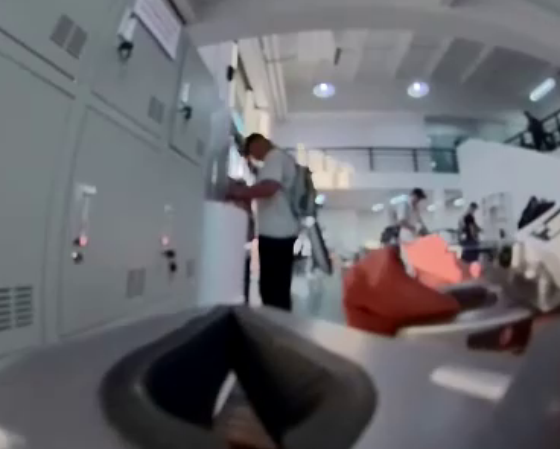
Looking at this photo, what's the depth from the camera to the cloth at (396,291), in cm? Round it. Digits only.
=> 15
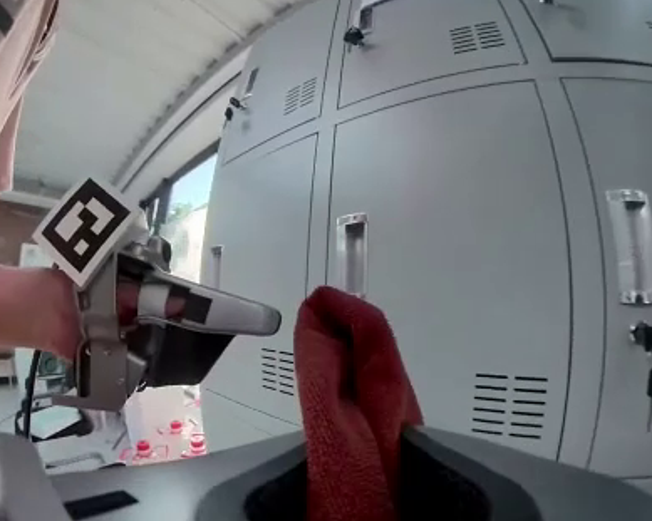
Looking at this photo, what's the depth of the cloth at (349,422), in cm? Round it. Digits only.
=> 8
